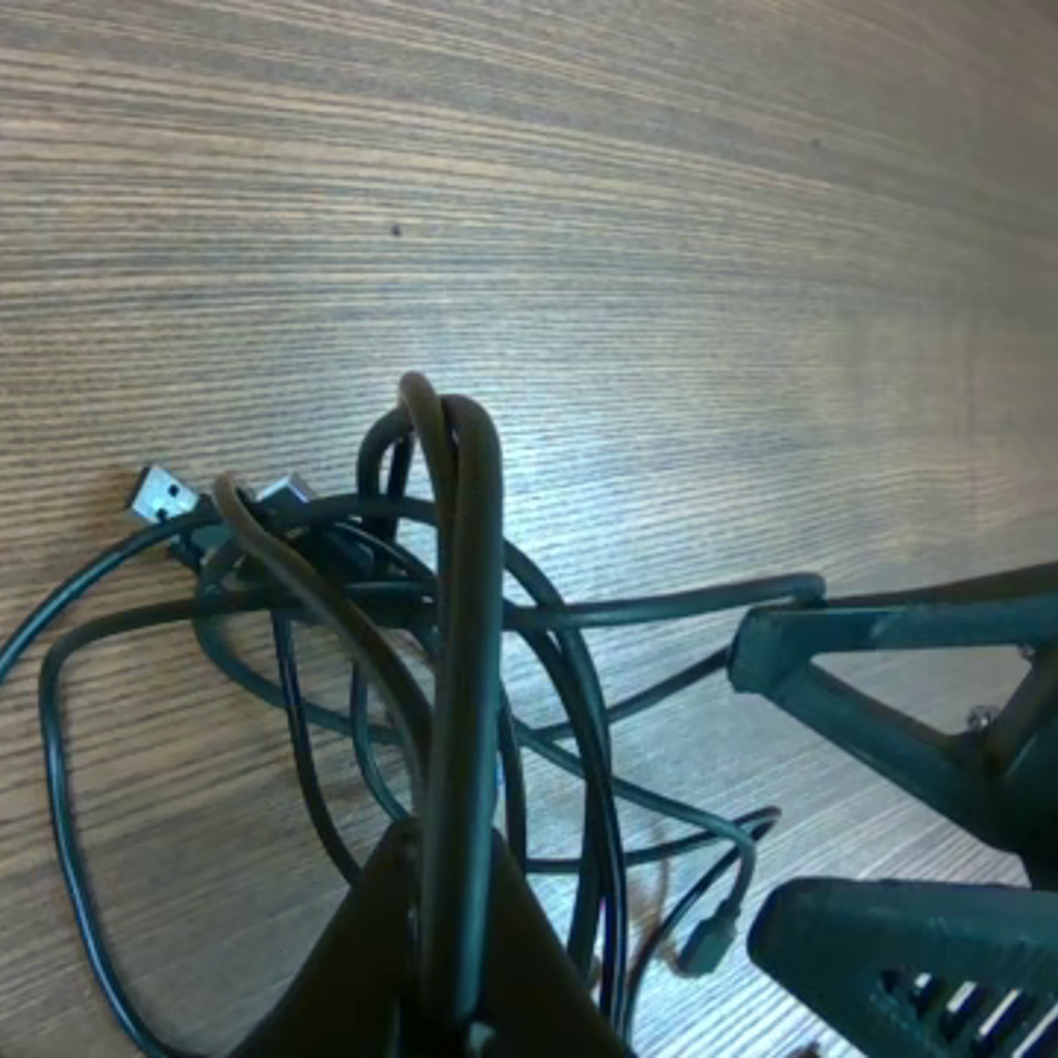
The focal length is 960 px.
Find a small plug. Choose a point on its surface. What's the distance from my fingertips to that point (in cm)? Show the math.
Where the fingertips would meet: pixel (444, 869), depth: about 9.5 cm
Small plug: pixel (703, 950), depth: about 30.8 cm
Ahead = object depth - fingertip depth = 30.8 - 9.5 = 21.3 cm
Right of the fingertips: about 8.2 cm
Down from the fingertips: about 10.2 cm
Straight-line distance = sqrt(ahead^2 + right^2 + down^2) = sqrt(21.3^2 + 8.2^2 + 10.2^2) = 25.0 cm
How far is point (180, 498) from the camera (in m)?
0.196
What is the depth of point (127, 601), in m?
0.191
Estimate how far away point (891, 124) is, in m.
0.389
